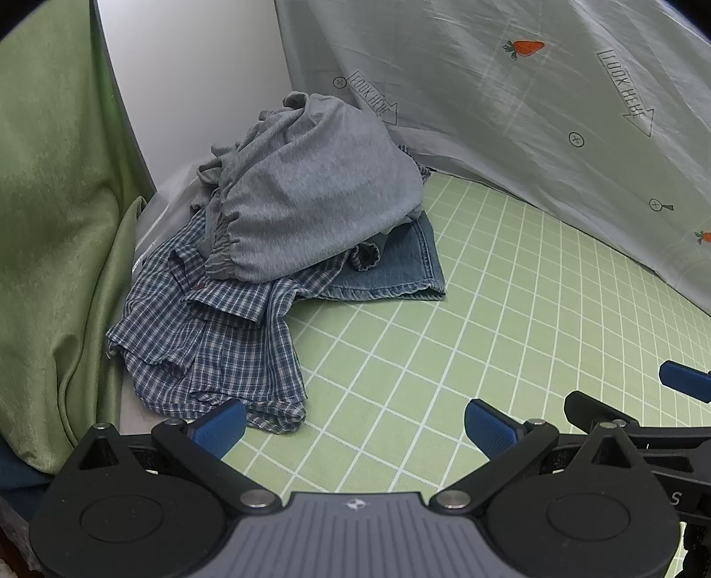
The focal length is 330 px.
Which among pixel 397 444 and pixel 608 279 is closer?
pixel 397 444

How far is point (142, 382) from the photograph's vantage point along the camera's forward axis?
27.7cm

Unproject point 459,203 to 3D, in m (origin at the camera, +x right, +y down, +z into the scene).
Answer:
(0.180, -0.205, 0.522)

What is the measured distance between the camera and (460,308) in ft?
1.227

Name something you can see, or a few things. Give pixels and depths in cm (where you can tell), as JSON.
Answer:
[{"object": "blue checked shirt", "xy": [209, 342], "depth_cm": 30.7}, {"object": "green gridded tabletop", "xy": [511, 311], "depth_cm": 37.3}, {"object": "pale printed sheet", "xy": [511, 111], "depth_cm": 43.8}, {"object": "green curtain", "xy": [48, 222]}, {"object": "grey garment", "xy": [311, 190], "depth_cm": 30.6}]

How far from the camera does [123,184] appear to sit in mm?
429

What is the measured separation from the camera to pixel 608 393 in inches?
11.79

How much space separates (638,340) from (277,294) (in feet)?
1.599

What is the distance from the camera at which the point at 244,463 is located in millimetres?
260

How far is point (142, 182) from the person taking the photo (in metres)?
0.417

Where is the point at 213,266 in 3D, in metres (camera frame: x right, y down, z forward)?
(-0.144, -0.058, 0.312)

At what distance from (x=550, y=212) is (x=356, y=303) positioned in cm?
44.0

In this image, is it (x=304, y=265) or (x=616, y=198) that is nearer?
(x=304, y=265)

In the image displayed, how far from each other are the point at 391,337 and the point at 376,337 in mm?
16

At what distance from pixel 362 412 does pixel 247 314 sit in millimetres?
141

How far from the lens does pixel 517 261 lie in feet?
1.421

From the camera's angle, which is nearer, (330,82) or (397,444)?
(397,444)

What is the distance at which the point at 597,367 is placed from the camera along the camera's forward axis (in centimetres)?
32.1
